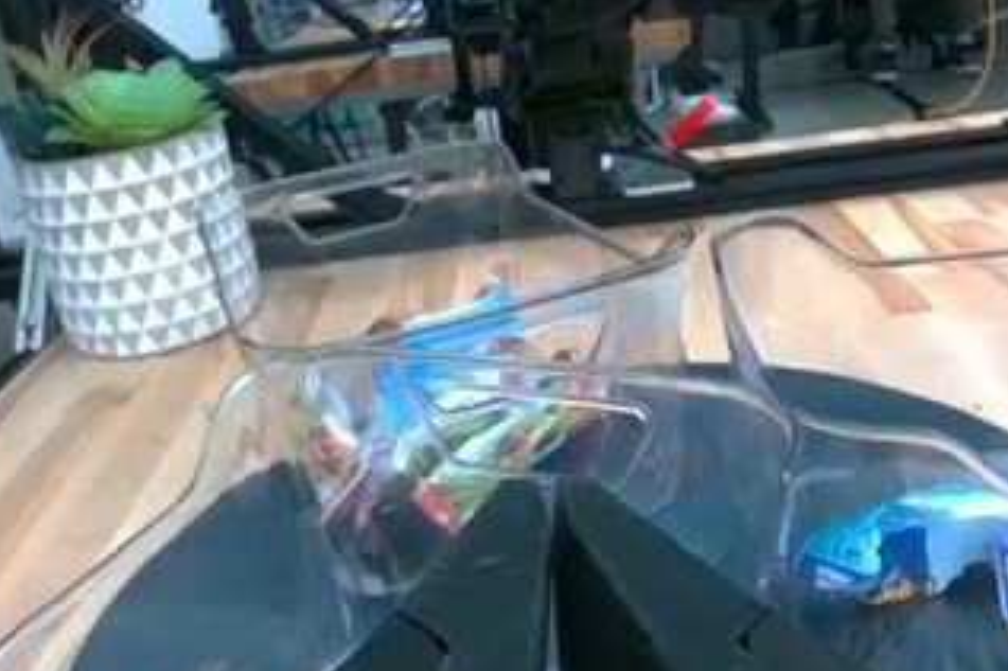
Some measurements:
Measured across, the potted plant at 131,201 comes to 125 millimetres.
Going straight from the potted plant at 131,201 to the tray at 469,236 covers 246 millimetres.
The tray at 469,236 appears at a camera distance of 750 millimetres.
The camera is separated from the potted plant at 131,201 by 601 millimetres.
